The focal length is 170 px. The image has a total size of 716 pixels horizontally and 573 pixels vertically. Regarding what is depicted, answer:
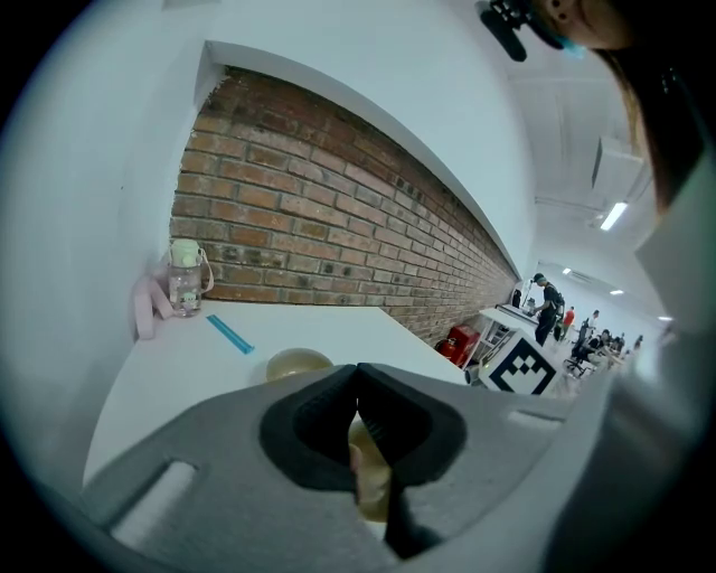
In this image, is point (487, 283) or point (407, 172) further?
point (487, 283)

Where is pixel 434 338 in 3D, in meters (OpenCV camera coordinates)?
(0.669, 0.467, 1.363)

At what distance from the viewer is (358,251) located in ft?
2.15

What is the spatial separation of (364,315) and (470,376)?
0.53 m

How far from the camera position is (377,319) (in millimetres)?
680

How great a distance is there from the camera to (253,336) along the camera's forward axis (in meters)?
0.36

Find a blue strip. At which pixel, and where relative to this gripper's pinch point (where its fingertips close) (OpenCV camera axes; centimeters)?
(232, 332), offset (-30.7, 6.1, 23.1)

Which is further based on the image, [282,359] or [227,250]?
[227,250]

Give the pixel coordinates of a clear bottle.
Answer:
(185, 278)

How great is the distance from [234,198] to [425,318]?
1209 millimetres

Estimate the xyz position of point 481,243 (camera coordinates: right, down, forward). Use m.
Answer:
(1.098, -0.370, 1.285)

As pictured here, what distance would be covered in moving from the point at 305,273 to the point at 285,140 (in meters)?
0.43

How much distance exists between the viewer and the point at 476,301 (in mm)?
1697

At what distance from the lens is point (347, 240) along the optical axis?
0.61m

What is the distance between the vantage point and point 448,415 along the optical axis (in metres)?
0.05

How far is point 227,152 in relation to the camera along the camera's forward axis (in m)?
0.32

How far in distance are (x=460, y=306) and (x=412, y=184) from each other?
4.044 ft

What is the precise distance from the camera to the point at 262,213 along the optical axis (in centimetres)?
43.3

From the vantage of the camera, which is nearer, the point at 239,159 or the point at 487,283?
the point at 239,159
